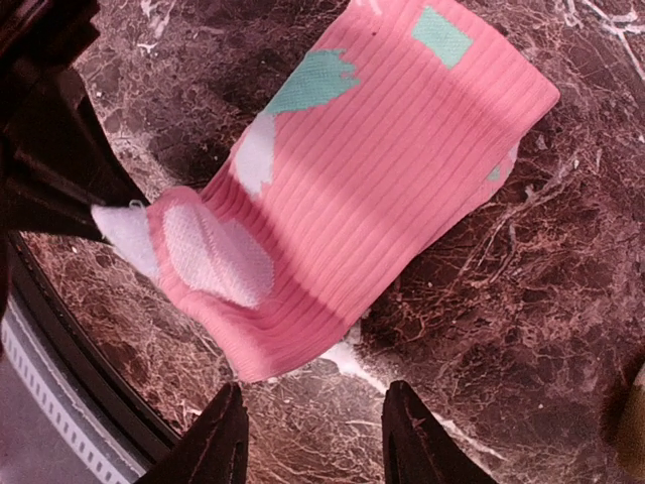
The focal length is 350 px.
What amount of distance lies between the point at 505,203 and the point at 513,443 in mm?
116

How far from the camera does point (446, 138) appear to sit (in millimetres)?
116

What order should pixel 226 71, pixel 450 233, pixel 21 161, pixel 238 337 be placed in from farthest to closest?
pixel 226 71, pixel 450 233, pixel 238 337, pixel 21 161

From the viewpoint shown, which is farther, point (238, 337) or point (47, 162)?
point (238, 337)

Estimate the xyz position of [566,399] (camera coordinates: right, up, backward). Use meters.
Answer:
(0.121, -0.075, -0.122)

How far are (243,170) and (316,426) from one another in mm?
125

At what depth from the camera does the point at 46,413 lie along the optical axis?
0.217 m

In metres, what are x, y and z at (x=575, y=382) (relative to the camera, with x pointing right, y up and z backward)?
(0.124, -0.066, -0.121)

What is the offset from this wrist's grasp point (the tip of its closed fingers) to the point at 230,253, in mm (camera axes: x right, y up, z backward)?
(-30, 48, -27)

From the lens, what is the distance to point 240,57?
157 mm

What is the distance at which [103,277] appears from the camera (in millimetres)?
187

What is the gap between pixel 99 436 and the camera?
19.6 centimetres

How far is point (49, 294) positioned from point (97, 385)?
78mm

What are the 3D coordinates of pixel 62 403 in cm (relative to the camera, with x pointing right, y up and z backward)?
(-20.2, -13.0, -20.7)

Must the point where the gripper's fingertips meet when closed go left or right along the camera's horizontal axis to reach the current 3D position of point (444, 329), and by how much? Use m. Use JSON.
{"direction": "right", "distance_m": 0.056}

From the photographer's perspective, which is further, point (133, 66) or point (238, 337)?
point (133, 66)

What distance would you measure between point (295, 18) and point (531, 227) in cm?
14.8

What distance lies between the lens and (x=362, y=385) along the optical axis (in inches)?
5.84

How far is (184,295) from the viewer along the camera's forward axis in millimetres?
119

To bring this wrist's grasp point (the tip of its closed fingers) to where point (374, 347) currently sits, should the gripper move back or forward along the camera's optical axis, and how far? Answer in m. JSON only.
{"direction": "forward", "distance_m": 0.053}

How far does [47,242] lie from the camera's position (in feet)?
0.670

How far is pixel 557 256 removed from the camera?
123 mm

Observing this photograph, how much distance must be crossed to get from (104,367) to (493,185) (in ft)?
0.805

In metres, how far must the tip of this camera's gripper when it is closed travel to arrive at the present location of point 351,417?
0.068

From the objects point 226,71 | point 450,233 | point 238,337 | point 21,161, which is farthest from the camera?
point 226,71

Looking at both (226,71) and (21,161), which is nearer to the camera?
(21,161)

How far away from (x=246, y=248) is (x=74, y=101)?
0.270 feet
